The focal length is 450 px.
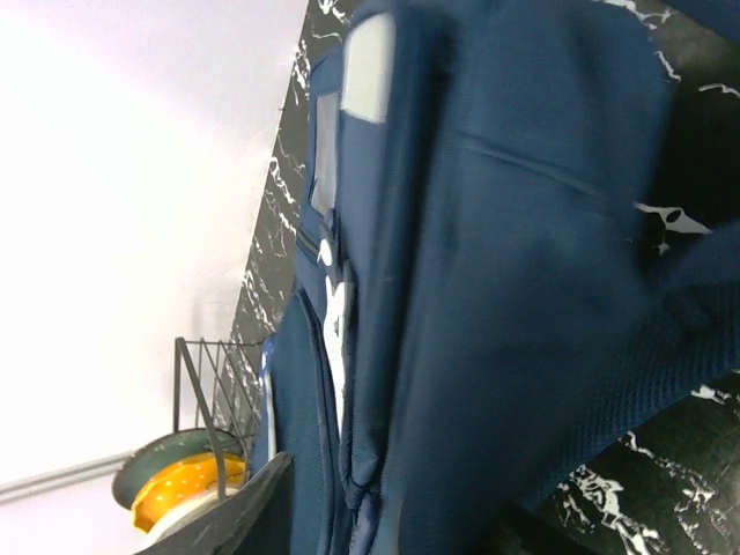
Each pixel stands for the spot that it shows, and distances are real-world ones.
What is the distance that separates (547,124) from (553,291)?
5.6 cm

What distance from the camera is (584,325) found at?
115 millimetres

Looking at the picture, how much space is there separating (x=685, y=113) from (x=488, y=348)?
132 mm

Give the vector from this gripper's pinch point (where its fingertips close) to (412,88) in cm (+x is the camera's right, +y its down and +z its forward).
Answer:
(1.5, -8.6, 0.6)

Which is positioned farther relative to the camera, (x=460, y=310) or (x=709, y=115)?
(x=709, y=115)

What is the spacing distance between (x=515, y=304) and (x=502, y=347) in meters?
0.01

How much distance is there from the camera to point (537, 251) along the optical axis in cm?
12.1

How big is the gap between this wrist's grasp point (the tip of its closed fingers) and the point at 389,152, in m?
0.06

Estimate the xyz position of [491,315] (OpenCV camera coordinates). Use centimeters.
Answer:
(2.9, 0.8, 11.4)

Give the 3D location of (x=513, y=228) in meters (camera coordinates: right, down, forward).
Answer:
(0.038, -0.015, 0.125)

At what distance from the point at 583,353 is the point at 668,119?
11.6 centimetres

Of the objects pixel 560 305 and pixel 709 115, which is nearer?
pixel 560 305

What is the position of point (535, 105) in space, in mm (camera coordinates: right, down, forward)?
(50, -55, 140)

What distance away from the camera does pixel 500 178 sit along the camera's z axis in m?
0.13

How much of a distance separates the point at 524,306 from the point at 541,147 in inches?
2.07

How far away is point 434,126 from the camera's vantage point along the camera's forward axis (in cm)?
15.2

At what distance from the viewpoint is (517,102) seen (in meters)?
0.14

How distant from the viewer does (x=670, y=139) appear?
169 millimetres

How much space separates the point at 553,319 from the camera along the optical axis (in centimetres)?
11.4

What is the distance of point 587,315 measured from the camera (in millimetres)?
116

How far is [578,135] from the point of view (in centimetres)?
13.9

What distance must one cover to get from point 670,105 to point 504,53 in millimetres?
74
